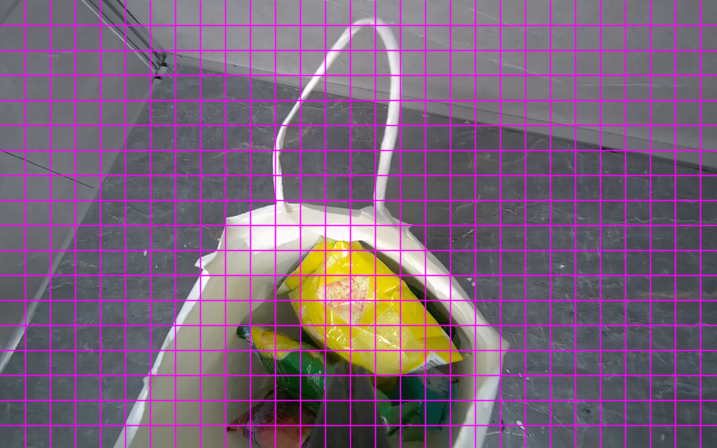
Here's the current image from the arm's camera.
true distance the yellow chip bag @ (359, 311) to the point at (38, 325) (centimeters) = 57.3
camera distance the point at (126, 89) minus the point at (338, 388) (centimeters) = 50.3
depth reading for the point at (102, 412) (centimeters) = 41.5
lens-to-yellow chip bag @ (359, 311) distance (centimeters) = 22.1
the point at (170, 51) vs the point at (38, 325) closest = point at (38, 325)
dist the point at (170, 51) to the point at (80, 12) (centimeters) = 13.9
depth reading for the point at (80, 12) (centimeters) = 48.3
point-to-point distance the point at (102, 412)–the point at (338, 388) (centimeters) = 52.6
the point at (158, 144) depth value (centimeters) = 52.2
